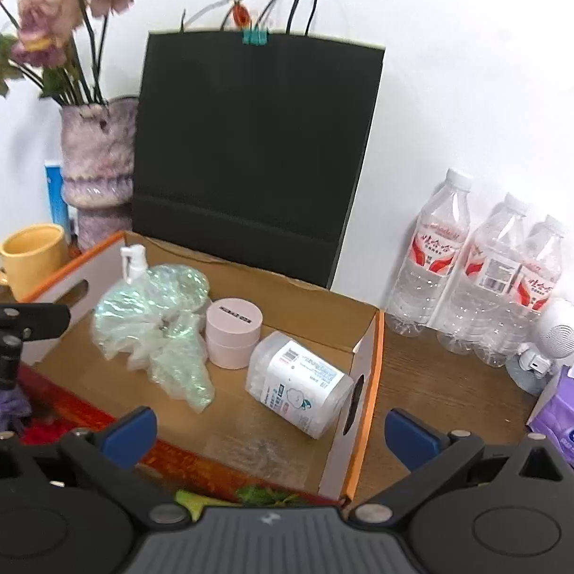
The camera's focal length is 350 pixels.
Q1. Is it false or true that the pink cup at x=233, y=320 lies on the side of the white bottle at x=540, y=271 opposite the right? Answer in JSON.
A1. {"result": "true"}

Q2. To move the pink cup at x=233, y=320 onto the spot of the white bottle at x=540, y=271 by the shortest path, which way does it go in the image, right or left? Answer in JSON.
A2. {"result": "right"}

